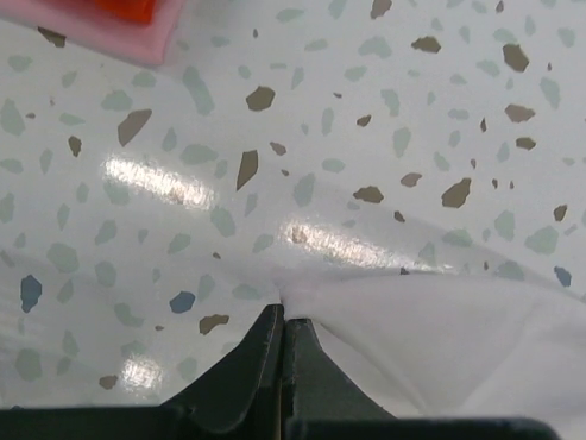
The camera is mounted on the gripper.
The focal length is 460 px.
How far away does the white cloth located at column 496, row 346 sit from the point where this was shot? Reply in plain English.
I'd estimate 26.0 centimetres.
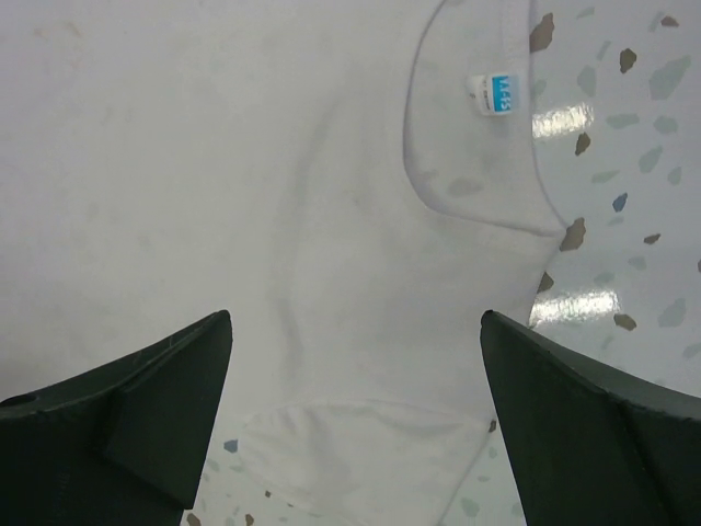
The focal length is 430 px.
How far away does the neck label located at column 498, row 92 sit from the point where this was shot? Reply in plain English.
I'd estimate 25.9 centimetres.
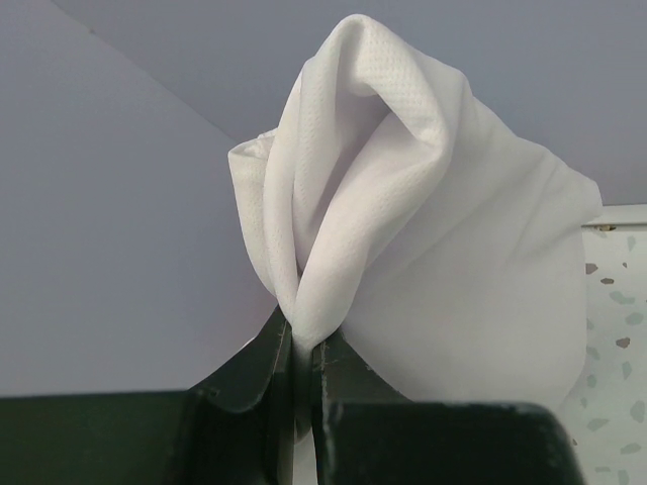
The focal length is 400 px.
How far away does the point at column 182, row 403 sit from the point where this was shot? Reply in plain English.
I'd estimate 4.5 centimetres.
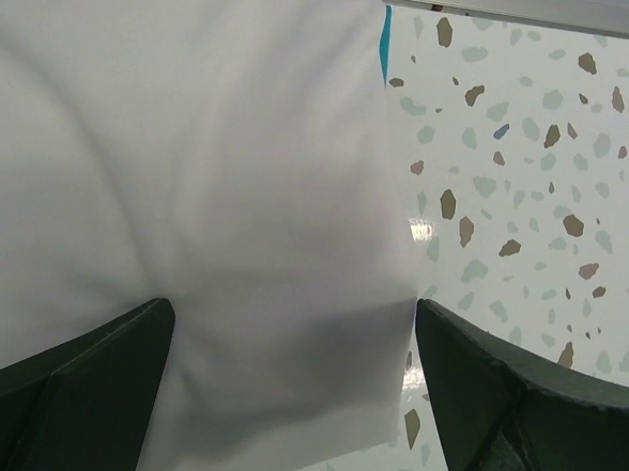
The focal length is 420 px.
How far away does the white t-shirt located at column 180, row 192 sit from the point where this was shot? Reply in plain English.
I'd estimate 14.4 centimetres.
